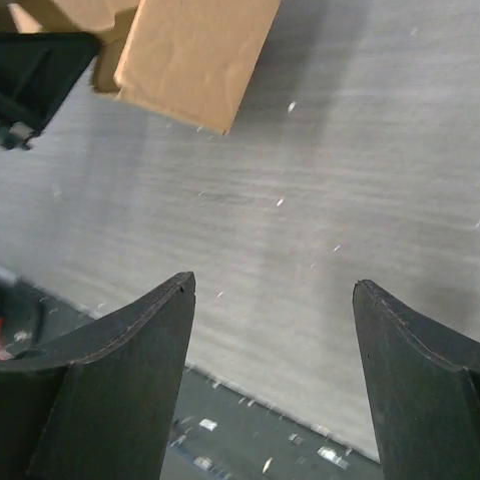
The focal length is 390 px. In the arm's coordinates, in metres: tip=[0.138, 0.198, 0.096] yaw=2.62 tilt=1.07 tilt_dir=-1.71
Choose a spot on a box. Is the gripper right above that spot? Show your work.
Box: at (176, 58)
Going straight down, the gripper lands at: (358, 282)
Offset right in the image ≈ -0.032 m
Offset up in the image ≈ 0.090 m
Image right, in the arm's axes = (cos(yaw), sin(yaw)) = (cos(2.62), sin(2.62)) = (-0.867, 0.498)
Image up, in the arm's axes = (-sin(yaw), cos(yaw)) = (-0.498, -0.867)
Move = offset right × image right + offset up × image up = -0.032 × (-0.867, 0.498) + 0.090 × (-0.498, -0.867) = (-0.017, -0.094) m
Target = tip + move = (0.138, 0.198) + (-0.017, -0.094) = (0.121, 0.104) m
Length of the move = √((-0.017)² + (-0.094)²) = 0.096 m
Lined up (within 0.02 m)? 0.096 ≥ 0.02, so no
